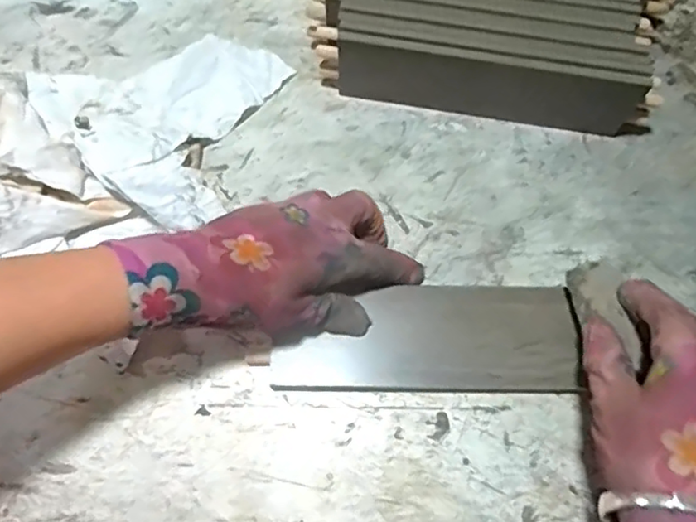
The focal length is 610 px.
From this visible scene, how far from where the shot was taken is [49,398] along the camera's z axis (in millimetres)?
392

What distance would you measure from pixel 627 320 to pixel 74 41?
447mm

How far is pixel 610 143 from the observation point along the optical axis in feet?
1.483

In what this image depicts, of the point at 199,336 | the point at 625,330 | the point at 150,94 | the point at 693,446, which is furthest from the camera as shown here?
the point at 150,94

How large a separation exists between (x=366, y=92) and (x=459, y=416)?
0.238 metres

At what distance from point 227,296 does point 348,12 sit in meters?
0.212

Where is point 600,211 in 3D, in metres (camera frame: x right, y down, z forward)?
(0.179, -0.035, 0.436)

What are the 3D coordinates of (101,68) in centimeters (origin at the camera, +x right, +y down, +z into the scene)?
(-18.9, -14.8, 47.2)

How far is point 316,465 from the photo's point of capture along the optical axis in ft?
1.250

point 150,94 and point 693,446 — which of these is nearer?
point 693,446

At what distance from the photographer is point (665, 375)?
313 mm

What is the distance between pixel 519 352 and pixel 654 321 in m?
0.083

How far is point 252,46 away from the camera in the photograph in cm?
47.1

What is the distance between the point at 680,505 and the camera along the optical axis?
27.7 cm

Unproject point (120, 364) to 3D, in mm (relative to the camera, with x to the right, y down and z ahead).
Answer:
(-147, 67, 397)

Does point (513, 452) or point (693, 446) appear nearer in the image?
point (693, 446)

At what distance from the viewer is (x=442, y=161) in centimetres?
44.6

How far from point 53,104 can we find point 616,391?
42.5cm

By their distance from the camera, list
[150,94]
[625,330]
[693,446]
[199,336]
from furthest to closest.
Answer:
1. [150,94]
2. [199,336]
3. [625,330]
4. [693,446]

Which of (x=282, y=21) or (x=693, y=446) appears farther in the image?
(x=282, y=21)

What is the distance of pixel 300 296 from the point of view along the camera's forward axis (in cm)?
35.0

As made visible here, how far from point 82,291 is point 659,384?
28.6cm

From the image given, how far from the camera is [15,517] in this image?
1.233ft
